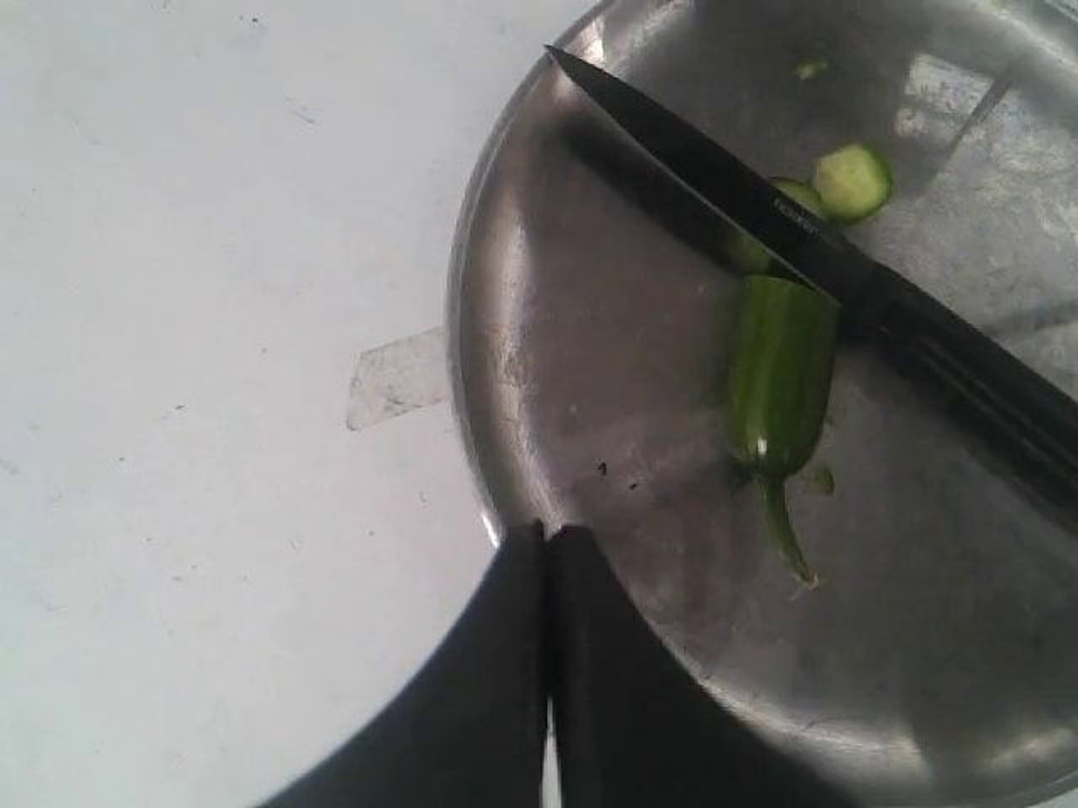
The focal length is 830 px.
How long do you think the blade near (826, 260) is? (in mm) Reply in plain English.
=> Physically, the blade near (826, 260) is about 117 mm in length.
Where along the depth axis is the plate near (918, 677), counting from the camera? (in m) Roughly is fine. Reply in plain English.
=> Looking through the camera, the plate near (918, 677) is about 0.24 m away.
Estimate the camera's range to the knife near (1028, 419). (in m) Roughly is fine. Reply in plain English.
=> The range from the camera to the knife near (1028, 419) is 0.25 m.
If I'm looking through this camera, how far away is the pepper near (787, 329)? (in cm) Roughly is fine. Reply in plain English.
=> The distance from the camera to the pepper near (787, 329) is 23 cm.
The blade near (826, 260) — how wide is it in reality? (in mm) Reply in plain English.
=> The blade near (826, 260) measures 15 mm across.
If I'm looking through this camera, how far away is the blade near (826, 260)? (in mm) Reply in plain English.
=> The estimated depth of the blade near (826, 260) from the camera is 245 mm.
